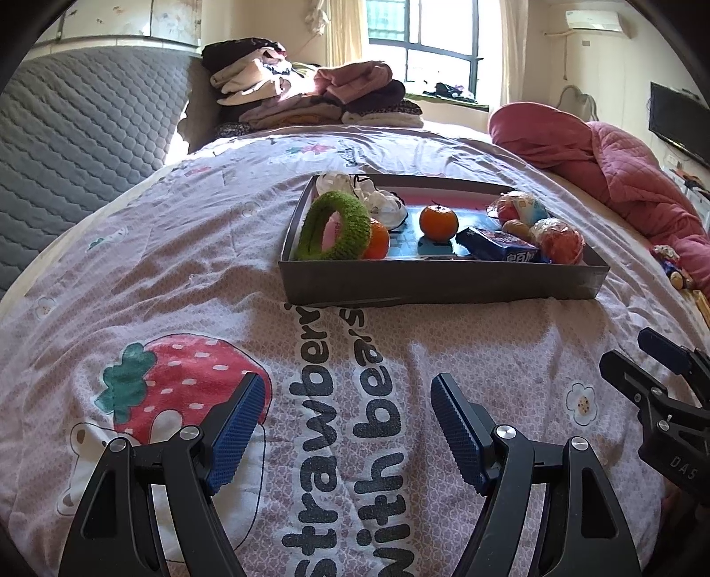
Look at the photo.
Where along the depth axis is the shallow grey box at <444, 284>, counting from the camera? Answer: 18.0 centimeters
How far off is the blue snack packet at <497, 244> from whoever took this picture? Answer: 18.9 centimeters
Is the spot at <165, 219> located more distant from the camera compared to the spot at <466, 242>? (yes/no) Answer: yes
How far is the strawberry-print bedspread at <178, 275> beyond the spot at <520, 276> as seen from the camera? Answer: 3.7 centimeters
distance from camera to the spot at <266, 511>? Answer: 8.8 centimeters
